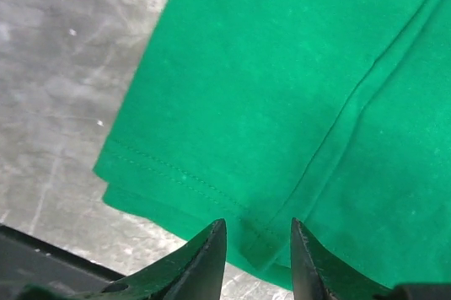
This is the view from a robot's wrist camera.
### Are you pointing at the green cloth seen at [364, 114] closely enough that the miss is under 0.04 m? Return a boolean.
false

### Along the tool's pointing axis, how far past the tip is the green cloth seen at [364, 114]? Round it.
I'd say 0.05 m.

